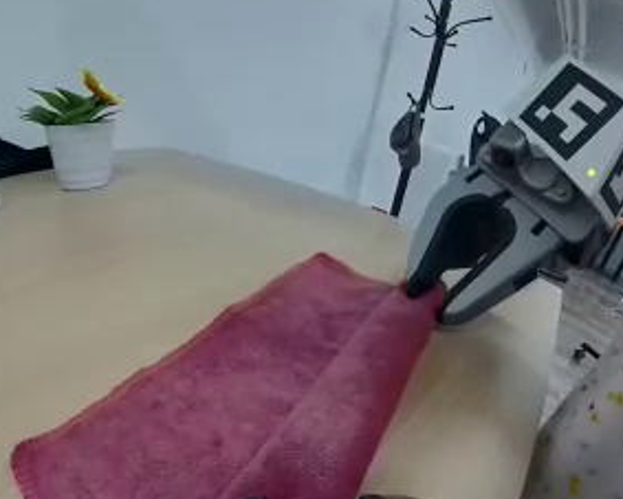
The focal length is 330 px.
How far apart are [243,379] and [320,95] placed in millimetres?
1383

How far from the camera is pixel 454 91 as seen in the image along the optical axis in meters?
2.10

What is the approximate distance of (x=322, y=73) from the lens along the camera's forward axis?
4.311 feet

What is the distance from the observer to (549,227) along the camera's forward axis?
20.1cm

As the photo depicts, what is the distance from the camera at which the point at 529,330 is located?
265mm

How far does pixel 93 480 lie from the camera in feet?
0.30

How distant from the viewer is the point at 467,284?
22.1 cm

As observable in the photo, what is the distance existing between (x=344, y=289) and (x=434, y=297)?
7.2 centimetres

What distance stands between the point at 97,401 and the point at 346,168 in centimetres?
163.9

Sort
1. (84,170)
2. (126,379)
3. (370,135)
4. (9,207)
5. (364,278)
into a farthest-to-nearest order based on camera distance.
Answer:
(370,135), (84,170), (9,207), (364,278), (126,379)

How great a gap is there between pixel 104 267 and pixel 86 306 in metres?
0.06

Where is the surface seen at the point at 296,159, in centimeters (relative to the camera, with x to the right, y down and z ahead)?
(-6.2, -37.1, 139.1)

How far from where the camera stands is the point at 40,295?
0.20m

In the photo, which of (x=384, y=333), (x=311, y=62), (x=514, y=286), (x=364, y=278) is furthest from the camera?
(x=311, y=62)

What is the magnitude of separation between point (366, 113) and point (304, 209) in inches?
52.17

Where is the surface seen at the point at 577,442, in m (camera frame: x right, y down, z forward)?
(0.151, 0.098, 0.134)

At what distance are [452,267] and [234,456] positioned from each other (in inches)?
8.86

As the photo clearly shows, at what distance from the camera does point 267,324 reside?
0.20m

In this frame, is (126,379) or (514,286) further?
(514,286)

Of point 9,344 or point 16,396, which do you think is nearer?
point 16,396

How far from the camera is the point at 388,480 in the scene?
11.5 cm

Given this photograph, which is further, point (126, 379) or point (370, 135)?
point (370, 135)

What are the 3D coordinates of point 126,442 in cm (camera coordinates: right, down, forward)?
(-7.9, 7.7, 11.1)
